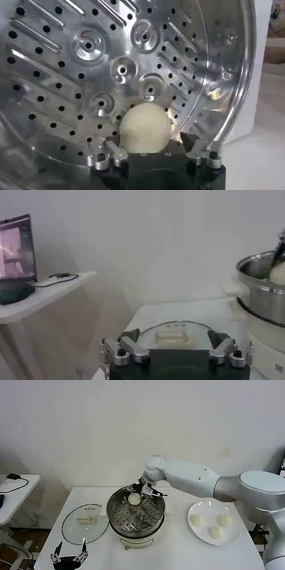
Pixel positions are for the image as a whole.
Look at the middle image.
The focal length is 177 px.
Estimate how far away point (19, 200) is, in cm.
79.9
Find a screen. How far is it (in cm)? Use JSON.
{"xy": [14, 249], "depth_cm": 74.3}
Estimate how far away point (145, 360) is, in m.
0.127
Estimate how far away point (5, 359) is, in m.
1.204
